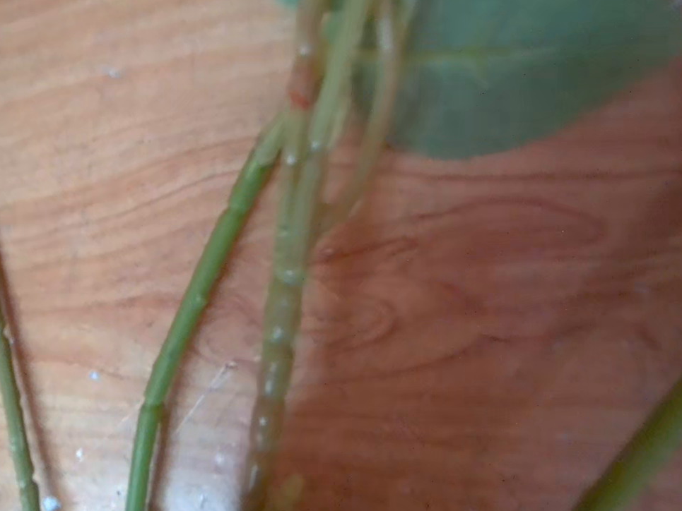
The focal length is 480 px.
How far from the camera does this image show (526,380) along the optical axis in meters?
0.095

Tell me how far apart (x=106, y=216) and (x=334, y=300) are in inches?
2.21

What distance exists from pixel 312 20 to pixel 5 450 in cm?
12.2

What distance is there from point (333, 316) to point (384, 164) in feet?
0.099

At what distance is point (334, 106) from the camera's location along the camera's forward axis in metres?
0.096

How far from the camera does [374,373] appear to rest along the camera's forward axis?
9.8 centimetres

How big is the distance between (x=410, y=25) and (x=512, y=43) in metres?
0.018

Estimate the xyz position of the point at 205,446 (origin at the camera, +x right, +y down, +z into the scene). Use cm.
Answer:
(-3.1, 4.0, 10.2)

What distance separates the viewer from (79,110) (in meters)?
0.104

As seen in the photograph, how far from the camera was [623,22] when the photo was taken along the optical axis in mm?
92

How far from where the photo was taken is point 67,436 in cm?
10.5

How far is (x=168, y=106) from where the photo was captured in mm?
102

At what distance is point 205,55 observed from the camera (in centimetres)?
10.1

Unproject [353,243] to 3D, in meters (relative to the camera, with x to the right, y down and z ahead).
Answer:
(0.001, -0.002, 0.098)

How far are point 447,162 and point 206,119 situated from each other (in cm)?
5.0

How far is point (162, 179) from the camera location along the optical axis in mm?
102

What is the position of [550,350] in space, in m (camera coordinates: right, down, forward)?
(0.036, 0.016, 0.095)

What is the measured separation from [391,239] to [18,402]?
0.099 metres
